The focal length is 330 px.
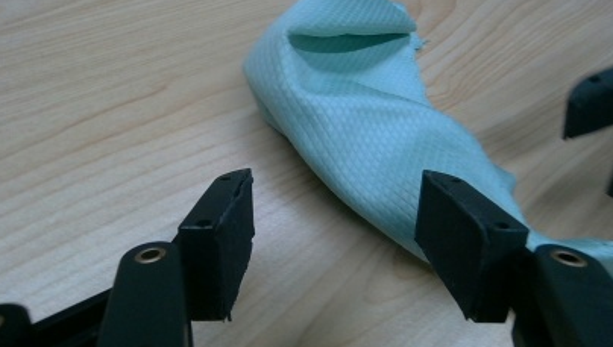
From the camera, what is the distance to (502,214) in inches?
2.71

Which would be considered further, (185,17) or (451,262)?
(185,17)

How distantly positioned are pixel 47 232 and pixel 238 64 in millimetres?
112

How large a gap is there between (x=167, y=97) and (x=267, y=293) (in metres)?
0.101

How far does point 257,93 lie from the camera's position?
127 millimetres

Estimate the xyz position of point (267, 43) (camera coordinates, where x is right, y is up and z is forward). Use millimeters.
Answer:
(-15, 49, 124)

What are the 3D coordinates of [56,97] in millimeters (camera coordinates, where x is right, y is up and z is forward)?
(-111, 34, 144)

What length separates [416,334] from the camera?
111mm

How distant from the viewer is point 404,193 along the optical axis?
104mm

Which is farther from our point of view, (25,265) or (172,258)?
(25,265)

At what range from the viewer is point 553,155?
16.7 centimetres

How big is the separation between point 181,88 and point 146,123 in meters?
0.026

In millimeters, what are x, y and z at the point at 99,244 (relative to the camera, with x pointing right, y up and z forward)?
(-72, -25, 112)

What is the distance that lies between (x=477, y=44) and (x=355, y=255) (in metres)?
0.172

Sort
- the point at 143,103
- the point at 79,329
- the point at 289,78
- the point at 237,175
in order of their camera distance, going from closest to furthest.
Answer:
the point at 79,329 → the point at 237,175 → the point at 289,78 → the point at 143,103

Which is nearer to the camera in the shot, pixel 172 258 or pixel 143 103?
pixel 172 258

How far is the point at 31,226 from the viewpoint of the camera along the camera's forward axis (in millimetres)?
112

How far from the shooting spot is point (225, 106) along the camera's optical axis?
155 mm

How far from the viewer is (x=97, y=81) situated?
15.3 centimetres

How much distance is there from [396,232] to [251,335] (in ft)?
0.192

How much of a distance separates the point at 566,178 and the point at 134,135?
0.662 ft

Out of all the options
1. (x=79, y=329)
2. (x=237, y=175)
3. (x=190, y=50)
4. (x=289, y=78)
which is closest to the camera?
(x=79, y=329)

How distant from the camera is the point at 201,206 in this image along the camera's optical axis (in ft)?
0.244
